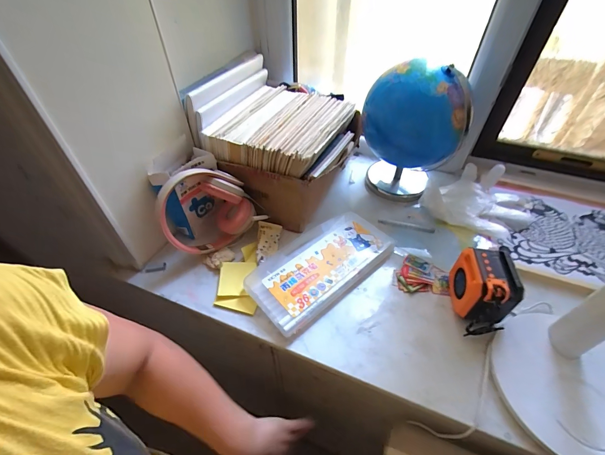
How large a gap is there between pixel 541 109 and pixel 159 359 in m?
0.929

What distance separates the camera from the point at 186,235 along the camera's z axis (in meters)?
0.644

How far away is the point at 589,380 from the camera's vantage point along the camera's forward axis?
1.436ft

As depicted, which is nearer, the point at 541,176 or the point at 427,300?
the point at 427,300

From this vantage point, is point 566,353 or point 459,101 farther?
point 459,101

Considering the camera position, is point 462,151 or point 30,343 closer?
point 30,343

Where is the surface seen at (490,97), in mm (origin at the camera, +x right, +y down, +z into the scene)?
(431, -296, 689)

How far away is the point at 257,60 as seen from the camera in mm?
709

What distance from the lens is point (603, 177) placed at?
2.400 feet

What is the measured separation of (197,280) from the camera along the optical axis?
56.8cm

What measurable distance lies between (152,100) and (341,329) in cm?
55.5

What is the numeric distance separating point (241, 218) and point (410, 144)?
363 mm

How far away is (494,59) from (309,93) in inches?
15.99

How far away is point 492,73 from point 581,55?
176mm

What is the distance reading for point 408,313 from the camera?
1.713 ft

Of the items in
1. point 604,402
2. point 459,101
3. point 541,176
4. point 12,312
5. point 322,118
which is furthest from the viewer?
point 541,176

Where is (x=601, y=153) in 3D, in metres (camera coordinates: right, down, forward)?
(0.713, -0.177, 0.718)

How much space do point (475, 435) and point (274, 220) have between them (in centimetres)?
53.3

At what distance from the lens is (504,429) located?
40.7 centimetres

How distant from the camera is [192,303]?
21.13 inches

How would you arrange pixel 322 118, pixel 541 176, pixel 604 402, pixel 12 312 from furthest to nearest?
pixel 541 176 > pixel 322 118 > pixel 604 402 > pixel 12 312

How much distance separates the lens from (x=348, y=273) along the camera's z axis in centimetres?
55.2

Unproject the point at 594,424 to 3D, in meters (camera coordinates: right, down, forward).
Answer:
(0.386, 0.259, 0.398)
